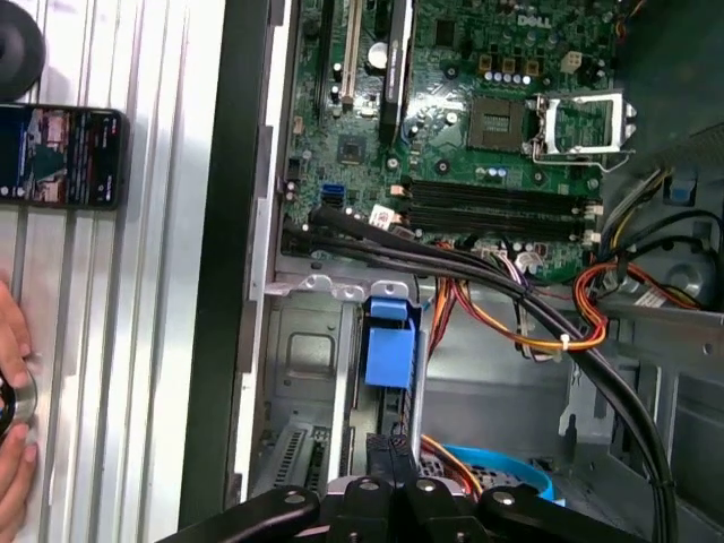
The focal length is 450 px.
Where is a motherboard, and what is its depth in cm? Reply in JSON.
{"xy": [450, 119], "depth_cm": 34.4}
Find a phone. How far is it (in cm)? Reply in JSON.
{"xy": [61, 152], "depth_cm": 34.7}
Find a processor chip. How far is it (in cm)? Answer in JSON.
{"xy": [496, 119], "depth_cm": 34.6}
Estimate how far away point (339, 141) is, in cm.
34.4
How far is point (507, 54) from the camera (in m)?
0.346
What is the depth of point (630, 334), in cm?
29.6
